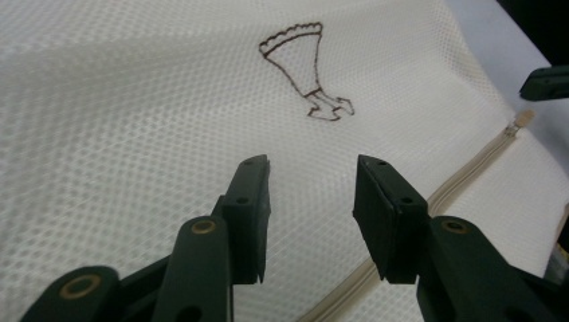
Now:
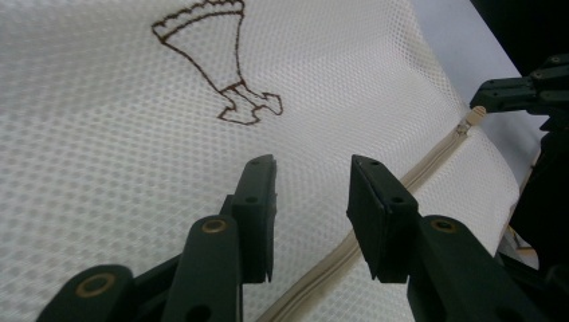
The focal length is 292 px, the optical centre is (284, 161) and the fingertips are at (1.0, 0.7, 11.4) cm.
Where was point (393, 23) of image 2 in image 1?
[440, 38]
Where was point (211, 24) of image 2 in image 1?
[299, 43]
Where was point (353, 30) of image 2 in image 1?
[405, 43]
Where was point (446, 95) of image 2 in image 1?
[492, 101]
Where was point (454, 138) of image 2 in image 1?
[503, 139]
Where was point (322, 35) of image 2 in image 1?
[379, 47]
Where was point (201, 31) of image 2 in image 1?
[292, 48]
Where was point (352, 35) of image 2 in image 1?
[404, 48]
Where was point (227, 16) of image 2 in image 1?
[310, 36]
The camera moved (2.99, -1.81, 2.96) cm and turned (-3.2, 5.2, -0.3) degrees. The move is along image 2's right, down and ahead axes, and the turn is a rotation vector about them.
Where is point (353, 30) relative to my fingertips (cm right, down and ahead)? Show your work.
In image 1: (405, 43)
Lens distortion: small
With the camera's turn undone = (405, 43) rotated by (3.2, -5.2, 0.3) degrees = (378, 28)
Parallax in x = 378 - 353 = 25 px
Pixels from centre = 378 - 284 = 94 px
Depth = (focal length * move right - pixels from centre * move ahead) / parallax = (292 * 2.99 - 94 * 2.96) / 25 = (873.08 - 278.24) / 25 = 594.84 / 25 = 23.8 cm
Right of the camera = (x - centre x) * depth / focal length = (353 - 284) * 23.8 / 292 = 5.6 cm
Down from the camera = (y - centre y) * depth / focal length = (30 - 161) * 23.8 / 292 = -10.7 cm
Offset = (right, down, depth) - fingertips = (5.6, -10.7, 23.8) - (1.0, 0.7, 11.4) = (4.6, -11.4, 12.4) cm
If I closed now, would that point be between the fingertips? no
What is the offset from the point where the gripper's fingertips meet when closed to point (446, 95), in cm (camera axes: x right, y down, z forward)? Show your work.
In image 1: (492, 101)
Lens distortion: small, but the parallax is too slight for a reliable depth
Depth ≈ 26.5 cm
Right of the camera = (x - centre x) * depth / focal length = (446 - 284) * 26.5 / 292 = 14.7 cm
Down from the camera = (y - centre y) * depth / focal length = (95 - 161) * 26.5 / 292 = -6.0 cm
Offset = (right, down, depth) - fingertips = (14.7, -6.0, 26.5) - (1.0, 0.7, 11.4) = (13.7, -6.7, 15.1) cm
If I closed now, would that point be between the fingertips? no
